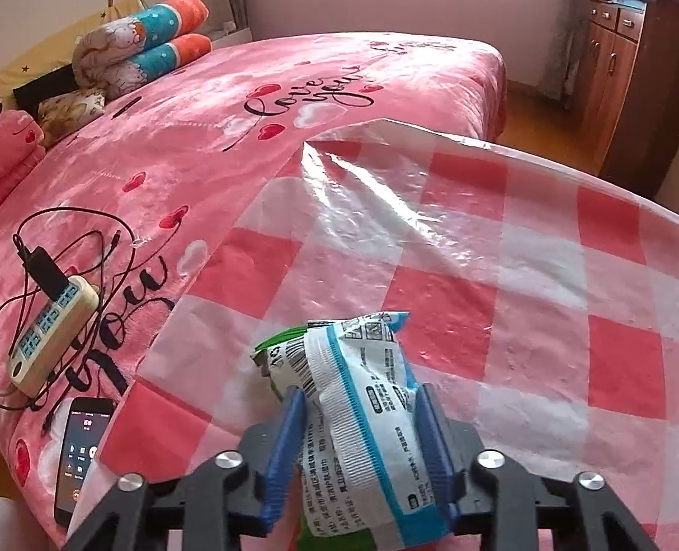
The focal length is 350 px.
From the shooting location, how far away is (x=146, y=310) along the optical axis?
332mm

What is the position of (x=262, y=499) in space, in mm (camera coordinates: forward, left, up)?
(67, 19, -52)

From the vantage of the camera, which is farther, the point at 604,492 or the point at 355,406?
the point at 355,406

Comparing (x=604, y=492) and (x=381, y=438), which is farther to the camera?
(x=381, y=438)

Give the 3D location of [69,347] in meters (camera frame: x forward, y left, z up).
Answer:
(0.317, 0.334, -0.077)

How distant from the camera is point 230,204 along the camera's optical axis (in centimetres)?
42.4

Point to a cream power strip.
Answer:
(56, 335)

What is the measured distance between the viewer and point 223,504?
0.192ft

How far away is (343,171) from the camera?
24.6 cm

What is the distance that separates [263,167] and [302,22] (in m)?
2.37

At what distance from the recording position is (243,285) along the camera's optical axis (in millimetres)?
191

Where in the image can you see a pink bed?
(198, 156)

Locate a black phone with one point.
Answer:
(81, 458)

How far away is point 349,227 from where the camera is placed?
0.688ft

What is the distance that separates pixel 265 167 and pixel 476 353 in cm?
40.8

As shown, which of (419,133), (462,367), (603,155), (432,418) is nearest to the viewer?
(432,418)

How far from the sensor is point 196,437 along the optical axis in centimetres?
13.9

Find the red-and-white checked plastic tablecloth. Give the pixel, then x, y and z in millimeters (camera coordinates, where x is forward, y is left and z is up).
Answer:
[618, 290], at (158, -169, -4)

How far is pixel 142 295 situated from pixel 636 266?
0.46 m

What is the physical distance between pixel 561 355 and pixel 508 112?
1.95 metres

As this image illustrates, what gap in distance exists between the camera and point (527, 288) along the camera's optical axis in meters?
0.17
